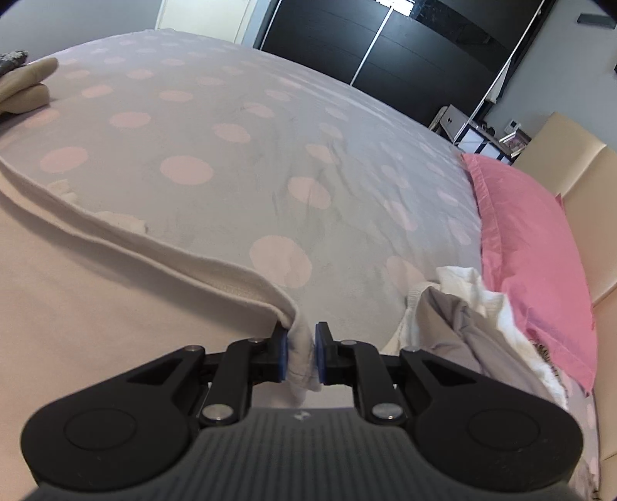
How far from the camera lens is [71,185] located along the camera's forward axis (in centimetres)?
25.6

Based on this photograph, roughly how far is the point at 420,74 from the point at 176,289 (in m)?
2.175

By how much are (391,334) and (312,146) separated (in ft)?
1.259

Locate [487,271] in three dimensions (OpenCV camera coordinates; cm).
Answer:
(37.3, 2.3, 50.0)

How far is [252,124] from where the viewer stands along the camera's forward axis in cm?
50.4

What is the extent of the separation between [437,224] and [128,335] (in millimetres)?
547

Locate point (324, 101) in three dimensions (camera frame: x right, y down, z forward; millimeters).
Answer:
(66, -473, 769)

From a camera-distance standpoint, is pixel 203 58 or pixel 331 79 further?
pixel 331 79

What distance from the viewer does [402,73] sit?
1663 millimetres

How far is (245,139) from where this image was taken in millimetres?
454

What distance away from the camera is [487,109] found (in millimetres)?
1637

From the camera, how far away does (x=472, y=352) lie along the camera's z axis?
9.16 inches

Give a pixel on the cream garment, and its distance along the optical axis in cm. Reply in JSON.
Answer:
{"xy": [96, 292], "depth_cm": 20.6}

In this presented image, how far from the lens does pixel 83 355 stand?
170 millimetres

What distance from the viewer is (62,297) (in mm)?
186

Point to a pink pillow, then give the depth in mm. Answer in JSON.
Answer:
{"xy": [531, 246], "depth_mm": 489}

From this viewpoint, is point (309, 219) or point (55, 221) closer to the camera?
point (55, 221)

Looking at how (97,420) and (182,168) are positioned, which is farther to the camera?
(182,168)

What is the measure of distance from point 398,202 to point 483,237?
27.2 cm
